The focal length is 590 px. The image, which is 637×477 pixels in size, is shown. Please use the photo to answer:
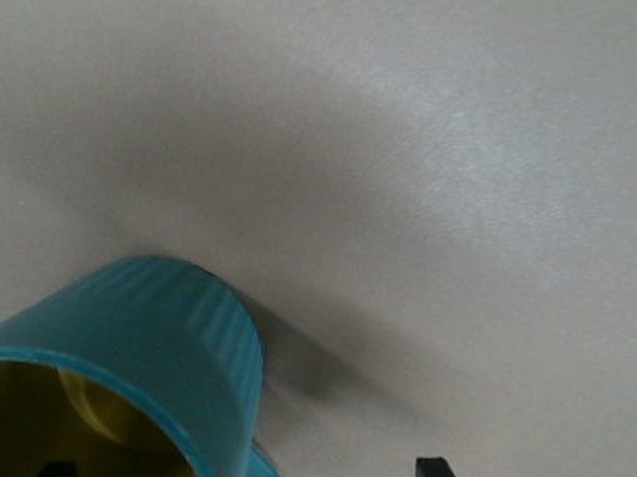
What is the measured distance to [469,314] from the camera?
0.649 feet

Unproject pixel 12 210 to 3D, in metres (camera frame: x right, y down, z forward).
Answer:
(-0.103, -0.010, 0.194)

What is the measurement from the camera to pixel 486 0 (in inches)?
7.14

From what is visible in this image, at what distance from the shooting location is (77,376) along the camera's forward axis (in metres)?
0.195

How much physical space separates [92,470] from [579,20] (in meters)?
0.206

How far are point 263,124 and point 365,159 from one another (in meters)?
0.034

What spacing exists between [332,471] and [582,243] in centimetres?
11.5

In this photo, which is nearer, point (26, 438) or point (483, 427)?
point (26, 438)

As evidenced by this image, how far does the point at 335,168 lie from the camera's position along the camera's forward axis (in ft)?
0.625

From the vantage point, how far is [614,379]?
0.659ft

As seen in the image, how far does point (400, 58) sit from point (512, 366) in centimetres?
10.7

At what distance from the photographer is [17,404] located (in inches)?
6.84

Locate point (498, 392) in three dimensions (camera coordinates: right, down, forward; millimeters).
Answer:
(61, 52, 202)

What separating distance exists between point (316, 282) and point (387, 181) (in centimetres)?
4.0

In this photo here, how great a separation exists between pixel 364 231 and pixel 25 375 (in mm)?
117

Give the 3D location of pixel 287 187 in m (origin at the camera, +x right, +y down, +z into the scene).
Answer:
(-0.010, -0.016, 0.192)

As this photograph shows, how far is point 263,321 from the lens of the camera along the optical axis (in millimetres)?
200

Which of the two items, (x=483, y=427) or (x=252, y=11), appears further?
(x=483, y=427)

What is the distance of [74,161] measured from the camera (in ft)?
0.628

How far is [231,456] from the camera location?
0.433 ft
